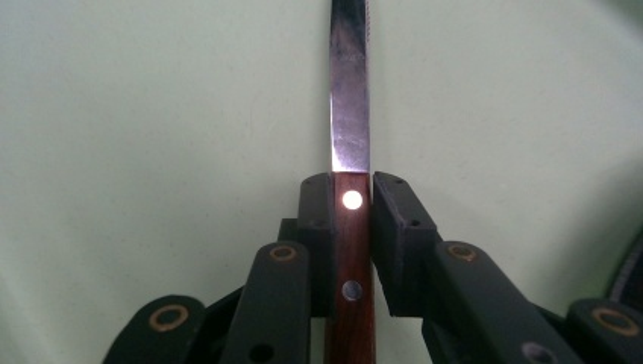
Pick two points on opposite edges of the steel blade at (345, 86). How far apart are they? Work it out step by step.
True size ≈ 1.1 cm
Edge pixels: (331, 86), (368, 86)
Size in the image = 368 - 331 = 37 px
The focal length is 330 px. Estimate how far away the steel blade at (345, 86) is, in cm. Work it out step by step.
Depth = focal length × true size / size in the image = 330 × 1.1 / 37 = 9.8 cm
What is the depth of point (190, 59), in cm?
13.6
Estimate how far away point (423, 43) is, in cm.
13.5
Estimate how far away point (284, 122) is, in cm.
13.0
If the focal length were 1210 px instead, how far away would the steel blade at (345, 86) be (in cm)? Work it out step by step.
Depth = focal length × true size / size in the image = 1210 × 1.1 / 37 = 36.0 cm
